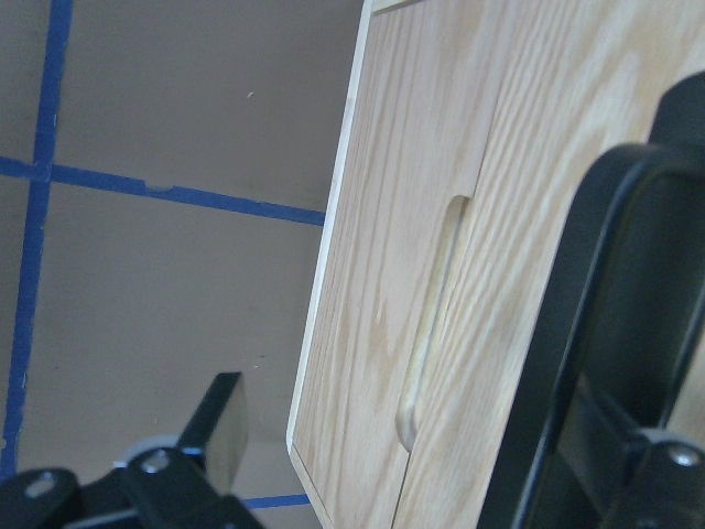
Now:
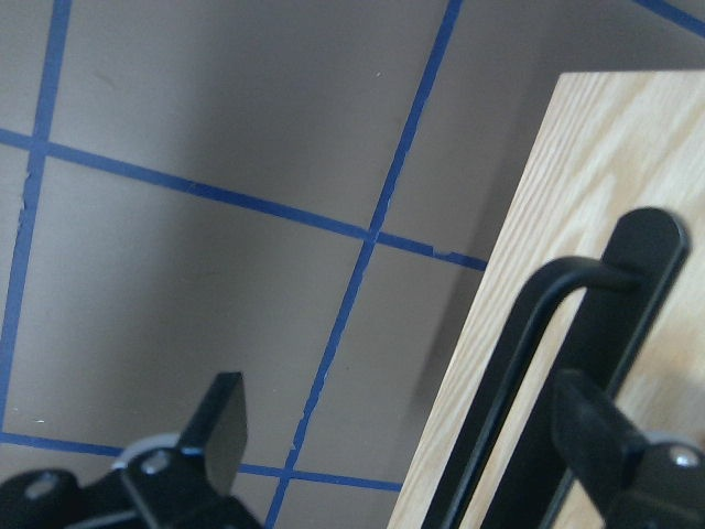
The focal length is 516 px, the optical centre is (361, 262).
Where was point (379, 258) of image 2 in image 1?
[62, 203]
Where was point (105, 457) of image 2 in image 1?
out of view
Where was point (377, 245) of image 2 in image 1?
[53, 184]
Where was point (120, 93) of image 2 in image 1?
out of view
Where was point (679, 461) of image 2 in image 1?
on the gripper
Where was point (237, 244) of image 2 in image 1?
out of view
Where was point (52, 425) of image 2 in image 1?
out of view
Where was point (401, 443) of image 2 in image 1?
hidden
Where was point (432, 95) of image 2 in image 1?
out of view
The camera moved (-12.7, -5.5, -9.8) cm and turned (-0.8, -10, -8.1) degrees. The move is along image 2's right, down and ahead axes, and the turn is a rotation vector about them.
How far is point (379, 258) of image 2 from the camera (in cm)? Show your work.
In image 1: (62, 203)
Lens distortion: small
With the camera's turn undone = (62, 203) rotated by (0.8, 10, 8.1) degrees = (182, 168)
Parallax in x = 182 - 379 = -197 px
Pixels from centre = 182 - 361 = -179 px
Depth = (focal length × move right - pixels from centre × move ahead) / parallax = (516 × (-12.7) - (-179) × (-9.8)) / (-197) = (-6553.2 - 1754.2) / (-197) = -8307.4 / (-197) = 42.2 cm
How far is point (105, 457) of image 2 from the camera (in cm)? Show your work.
In image 1: out of view, so can't triangulate
Depth by eye ≈ 43.2 cm
